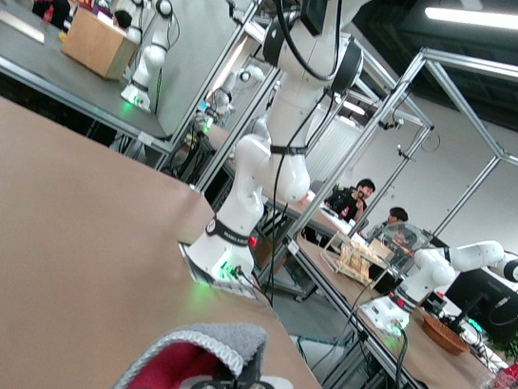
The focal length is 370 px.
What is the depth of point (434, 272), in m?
1.57
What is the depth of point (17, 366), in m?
0.49
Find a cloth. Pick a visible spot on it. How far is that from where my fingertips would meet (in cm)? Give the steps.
Where the fingertips would meet: at (241, 360), depth ≈ 16.4 cm
Cloth: at (192, 350), depth ≈ 16.2 cm
Forward = object depth − fingertip depth = 16.2 − 16.4 = -0.2 cm
Right of the fingertips ≈ -2.1 cm
Down from the fingertips ≈ -0.5 cm
Total distance = √(forward² + right² + down²) = √((-0.2)² + (-2.1)² + (-0.5)²) = 2.2 cm
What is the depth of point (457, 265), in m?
1.62
